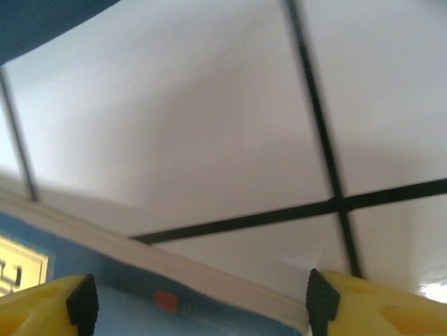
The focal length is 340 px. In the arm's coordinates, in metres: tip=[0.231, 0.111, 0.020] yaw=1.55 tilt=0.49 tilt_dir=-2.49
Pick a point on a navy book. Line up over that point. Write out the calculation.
Navy book: at (134, 317)
Spot straight below the gripper: (205, 284)
Error right in the image ~ -0.022 m
Error up in the image ~ -0.013 m
Image right, in the arm's axes = (cos(yaw), sin(yaw)) = (cos(1.55), sin(1.55)) = (0.021, 1.000)
Image up, in the arm's axes = (-sin(yaw), cos(yaw)) = (-1.000, 0.021)
Move = error right * image right + error up * image up = -0.022 * (0.021, 1.000) + (-0.013) * (-1.000, 0.021) = (0.013, -0.022) m
Target = tip + move = (0.231, 0.111) + (0.013, -0.022) = (0.244, 0.089) m
Distance to move = sqrt(0.013**2 + (-0.022)**2) = 0.026 m
Lined up before the move (within 0.02 m)? 0.026 >= 0.02, so no
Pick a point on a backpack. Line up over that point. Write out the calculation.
Backpack: at (5, 8)
Spot straight below the gripper: (205, 284)
Error right in the image ~ -0.054 m
Error up in the image ~ 0.079 m
Image right, in the arm's axes = (cos(yaw), sin(yaw)) = (cos(1.55), sin(1.55)) = (0.021, 1.000)
Image up, in the arm's axes = (-sin(yaw), cos(yaw)) = (-1.000, 0.021)
Move = error right * image right + error up * image up = -0.054 * (0.021, 1.000) + 0.079 * (-1.000, 0.021) = (-0.080, -0.052) m
Target = tip + move = (0.231, 0.111) + (-0.080, -0.052) = (0.151, 0.059) m
Distance to move = sqrt((-0.080)**2 + (-0.052)**2) = 0.095 m
Lined up before the move (within 0.02 m)? 0.095 >= 0.02, so no
